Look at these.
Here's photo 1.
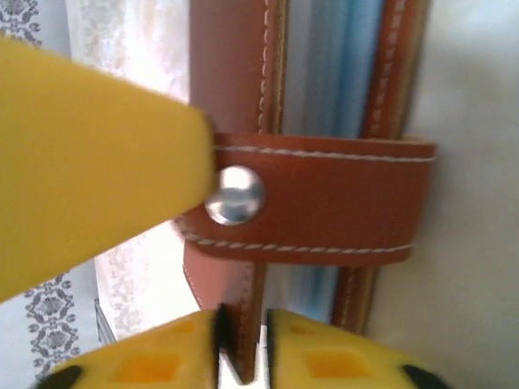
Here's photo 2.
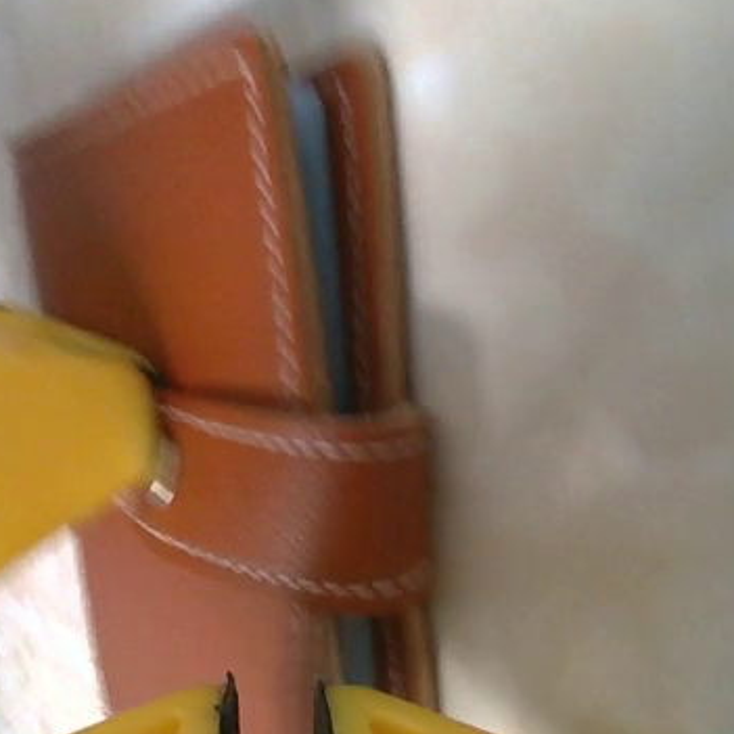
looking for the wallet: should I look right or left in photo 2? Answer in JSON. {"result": "left"}
